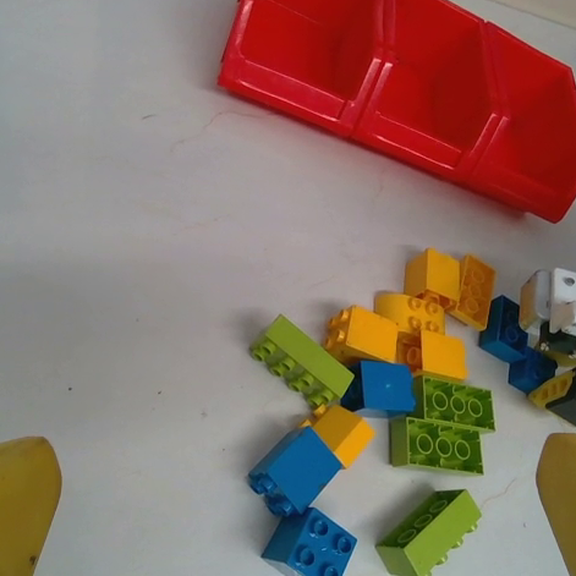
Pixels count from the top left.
### To slide the blue brick @ [308, 544] until it touches the lime green lego @ [433, 530], which way, left or right, must the blue brick @ [308, 544] be pushed as seen in the image?
Right

### If the wrist rolled 180 degrees so the camera is upside down, would the blue brick @ [308, 544] show up to the left or right of the lime green lego @ [433, 530]?
Right

